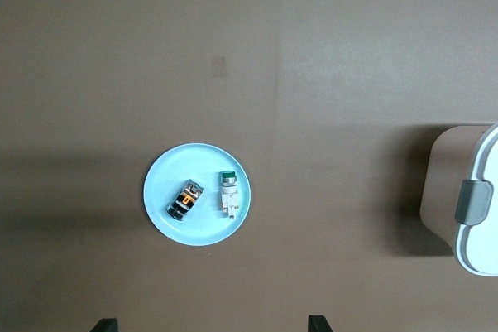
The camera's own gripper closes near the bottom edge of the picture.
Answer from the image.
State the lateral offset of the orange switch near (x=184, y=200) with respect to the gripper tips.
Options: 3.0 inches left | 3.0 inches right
3.0 inches left
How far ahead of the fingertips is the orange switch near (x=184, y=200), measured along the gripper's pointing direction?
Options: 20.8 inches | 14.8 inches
14.8 inches
